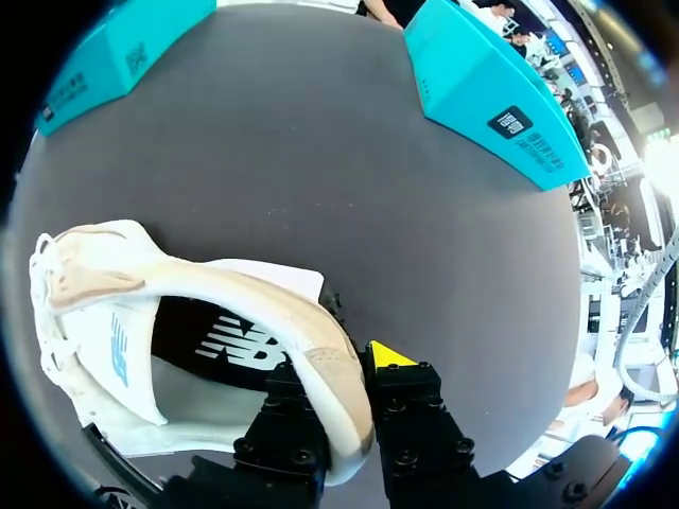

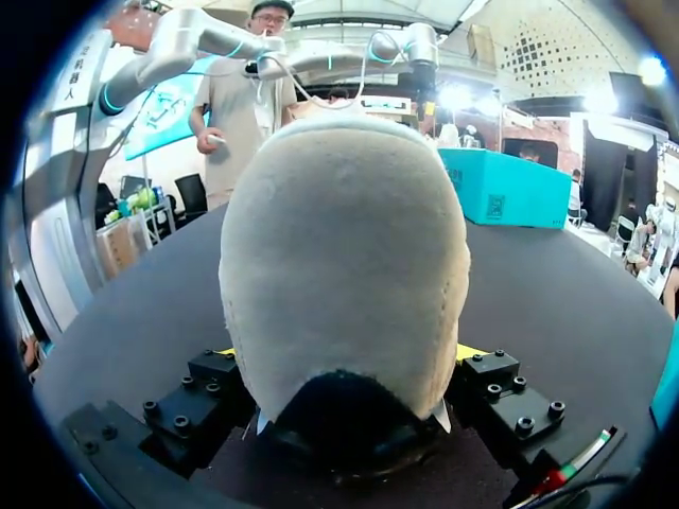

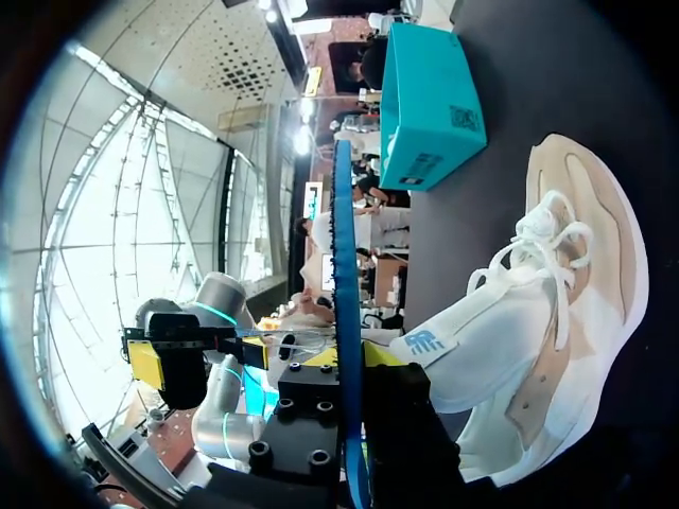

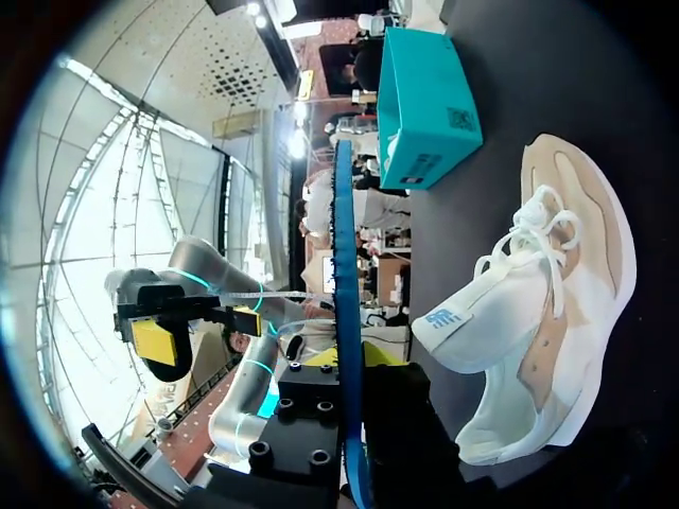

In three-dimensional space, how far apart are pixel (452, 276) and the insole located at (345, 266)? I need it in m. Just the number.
0.442
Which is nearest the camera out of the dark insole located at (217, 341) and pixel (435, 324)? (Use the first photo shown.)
dark insole located at (217, 341)
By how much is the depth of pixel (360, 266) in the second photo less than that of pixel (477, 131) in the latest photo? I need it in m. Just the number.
0.229
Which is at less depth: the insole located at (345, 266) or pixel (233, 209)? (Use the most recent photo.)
insole located at (345, 266)
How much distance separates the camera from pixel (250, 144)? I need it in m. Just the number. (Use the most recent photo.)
5.451
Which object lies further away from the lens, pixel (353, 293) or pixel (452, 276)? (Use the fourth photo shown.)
pixel (452, 276)
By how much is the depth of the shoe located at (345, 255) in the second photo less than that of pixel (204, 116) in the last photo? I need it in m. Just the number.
3.995
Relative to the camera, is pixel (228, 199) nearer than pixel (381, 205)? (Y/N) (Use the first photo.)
Y
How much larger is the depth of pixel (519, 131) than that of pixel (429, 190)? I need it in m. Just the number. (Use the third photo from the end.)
3.540
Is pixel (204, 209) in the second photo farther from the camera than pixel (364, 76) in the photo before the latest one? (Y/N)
Y
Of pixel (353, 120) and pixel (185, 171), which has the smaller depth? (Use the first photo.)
pixel (185, 171)
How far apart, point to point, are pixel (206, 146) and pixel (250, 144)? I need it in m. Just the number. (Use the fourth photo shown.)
1.383
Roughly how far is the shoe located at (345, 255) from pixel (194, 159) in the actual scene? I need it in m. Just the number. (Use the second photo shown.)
2.969
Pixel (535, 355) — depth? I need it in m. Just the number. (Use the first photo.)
0.274
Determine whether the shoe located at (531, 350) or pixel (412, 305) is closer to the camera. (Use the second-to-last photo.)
shoe located at (531, 350)
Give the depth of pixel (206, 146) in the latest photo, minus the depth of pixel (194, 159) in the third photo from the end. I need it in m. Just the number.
2.654
